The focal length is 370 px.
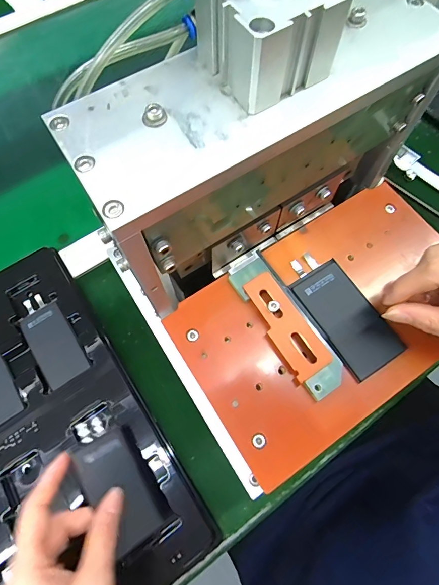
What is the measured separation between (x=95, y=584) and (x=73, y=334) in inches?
8.22

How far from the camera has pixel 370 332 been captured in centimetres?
27.6

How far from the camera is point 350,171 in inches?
11.95

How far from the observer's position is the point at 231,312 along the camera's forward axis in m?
0.285

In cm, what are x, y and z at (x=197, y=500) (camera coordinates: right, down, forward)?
(-1.9, 18.1, 34.1)

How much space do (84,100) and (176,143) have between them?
56mm

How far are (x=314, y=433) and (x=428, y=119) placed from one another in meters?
0.476

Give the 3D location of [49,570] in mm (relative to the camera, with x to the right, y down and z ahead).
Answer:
(-107, 174, 249)

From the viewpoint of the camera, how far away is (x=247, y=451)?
0.839ft

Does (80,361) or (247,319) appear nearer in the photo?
(247,319)

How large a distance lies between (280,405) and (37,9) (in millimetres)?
734

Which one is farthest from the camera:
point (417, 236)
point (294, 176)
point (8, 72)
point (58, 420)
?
point (8, 72)

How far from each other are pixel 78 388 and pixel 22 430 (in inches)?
2.27

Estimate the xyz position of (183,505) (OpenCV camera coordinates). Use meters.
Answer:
(-0.030, 0.179, 0.330)

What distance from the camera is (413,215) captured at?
312 millimetres

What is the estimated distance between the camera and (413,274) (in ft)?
0.753

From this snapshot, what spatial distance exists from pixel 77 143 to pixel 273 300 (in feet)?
0.547

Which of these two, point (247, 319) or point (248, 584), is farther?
point (248, 584)

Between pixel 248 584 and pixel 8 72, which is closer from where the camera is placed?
pixel 248 584

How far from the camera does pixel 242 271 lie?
0.944 feet

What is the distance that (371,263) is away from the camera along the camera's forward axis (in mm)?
299

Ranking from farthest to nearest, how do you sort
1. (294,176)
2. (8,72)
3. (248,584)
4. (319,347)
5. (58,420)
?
(8,72), (248,584), (58,420), (319,347), (294,176)

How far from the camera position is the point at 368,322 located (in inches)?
10.97
